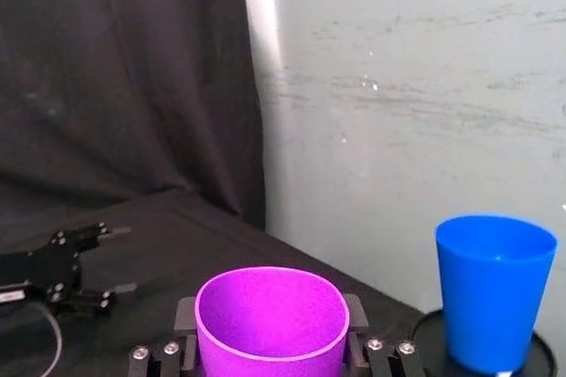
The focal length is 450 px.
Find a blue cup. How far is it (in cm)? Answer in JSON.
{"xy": [492, 316], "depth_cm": 24.9}
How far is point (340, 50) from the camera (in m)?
0.850
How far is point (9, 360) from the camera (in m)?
0.470
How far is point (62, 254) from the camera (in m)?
0.428
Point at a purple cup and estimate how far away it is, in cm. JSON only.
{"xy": [271, 322], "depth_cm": 17.0}
